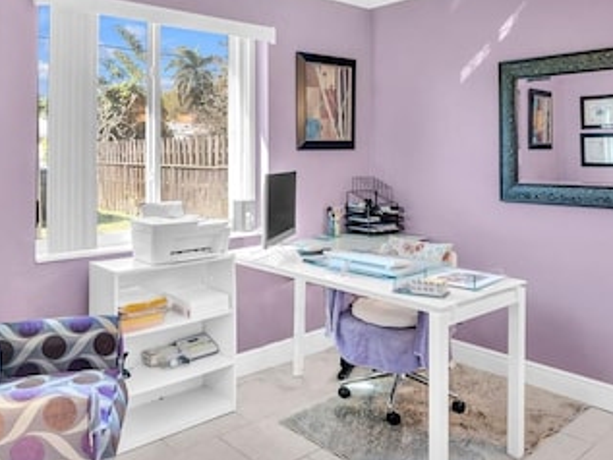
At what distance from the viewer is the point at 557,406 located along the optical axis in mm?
3176

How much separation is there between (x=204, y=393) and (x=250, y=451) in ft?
1.97

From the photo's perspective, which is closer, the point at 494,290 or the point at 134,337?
the point at 494,290

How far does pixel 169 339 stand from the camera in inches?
128

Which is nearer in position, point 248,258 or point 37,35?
point 37,35

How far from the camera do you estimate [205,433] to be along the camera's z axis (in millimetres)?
2930

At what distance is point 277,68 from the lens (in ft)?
11.9

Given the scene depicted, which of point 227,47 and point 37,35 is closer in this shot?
point 37,35

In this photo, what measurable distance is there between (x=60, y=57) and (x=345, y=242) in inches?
70.7

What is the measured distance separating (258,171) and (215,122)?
0.40 meters

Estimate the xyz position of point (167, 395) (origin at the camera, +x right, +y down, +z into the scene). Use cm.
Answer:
(-75, 88, 326)

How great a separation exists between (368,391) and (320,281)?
3.29ft

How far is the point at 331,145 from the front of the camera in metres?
3.97

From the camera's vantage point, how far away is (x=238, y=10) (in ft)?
11.2

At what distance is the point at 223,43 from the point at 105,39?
74cm

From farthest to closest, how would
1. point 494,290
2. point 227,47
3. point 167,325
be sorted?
point 227,47 > point 167,325 > point 494,290

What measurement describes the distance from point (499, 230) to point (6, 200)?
2690 mm

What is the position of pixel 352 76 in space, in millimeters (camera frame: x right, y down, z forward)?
(333, -1105, 4065)

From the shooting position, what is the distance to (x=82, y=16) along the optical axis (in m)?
2.84

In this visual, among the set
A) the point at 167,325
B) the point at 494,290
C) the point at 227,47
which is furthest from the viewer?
the point at 227,47

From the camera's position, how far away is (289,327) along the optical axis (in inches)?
153

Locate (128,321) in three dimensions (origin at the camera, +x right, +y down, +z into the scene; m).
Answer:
(-0.87, 0.44, 2.92)

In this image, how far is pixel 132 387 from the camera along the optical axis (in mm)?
2878
